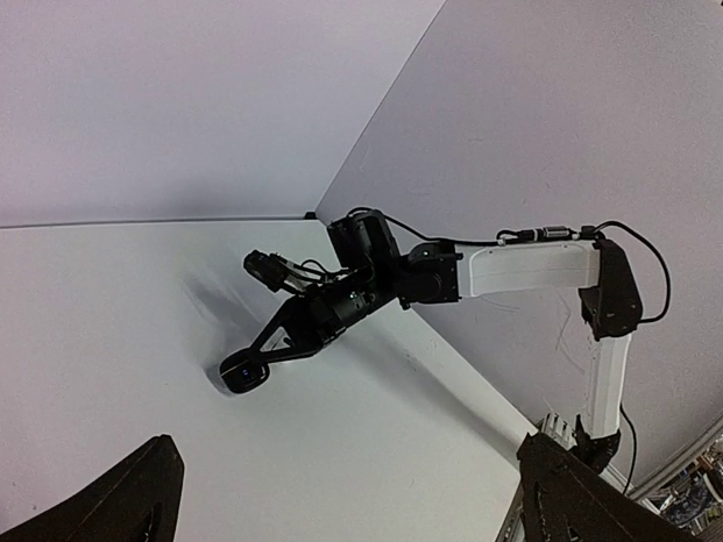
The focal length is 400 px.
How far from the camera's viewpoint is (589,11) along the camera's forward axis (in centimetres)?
60.2

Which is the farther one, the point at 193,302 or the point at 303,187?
the point at 303,187

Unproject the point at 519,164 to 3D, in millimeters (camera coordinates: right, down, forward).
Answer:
(322, -214, 743)

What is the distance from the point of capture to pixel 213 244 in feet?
2.122

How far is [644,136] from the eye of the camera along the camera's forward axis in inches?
23.57

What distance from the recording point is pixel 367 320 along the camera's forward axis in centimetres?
72.5

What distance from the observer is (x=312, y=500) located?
0.369 meters

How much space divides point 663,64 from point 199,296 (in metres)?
0.929

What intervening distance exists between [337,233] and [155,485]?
0.395 metres

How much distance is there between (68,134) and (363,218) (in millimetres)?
408

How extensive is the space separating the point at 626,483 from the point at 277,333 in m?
0.836

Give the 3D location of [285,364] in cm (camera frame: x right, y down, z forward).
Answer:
(-10.1, 12.6, 51.7)

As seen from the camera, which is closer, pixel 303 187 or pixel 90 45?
pixel 90 45

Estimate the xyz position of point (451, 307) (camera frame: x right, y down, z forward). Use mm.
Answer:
(198, 81, 861)

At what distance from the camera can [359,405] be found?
53.0 centimetres

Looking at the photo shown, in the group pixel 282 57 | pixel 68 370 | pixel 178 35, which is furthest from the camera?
pixel 282 57

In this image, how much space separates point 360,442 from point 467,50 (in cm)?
79.2

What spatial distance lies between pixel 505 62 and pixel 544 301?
50.6 centimetres

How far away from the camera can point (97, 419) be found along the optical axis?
0.992ft

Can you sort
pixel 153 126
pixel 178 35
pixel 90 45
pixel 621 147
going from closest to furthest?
pixel 90 45
pixel 178 35
pixel 153 126
pixel 621 147

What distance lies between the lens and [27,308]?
331 mm

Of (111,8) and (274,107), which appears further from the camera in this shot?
(274,107)

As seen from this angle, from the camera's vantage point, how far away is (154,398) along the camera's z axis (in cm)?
36.3
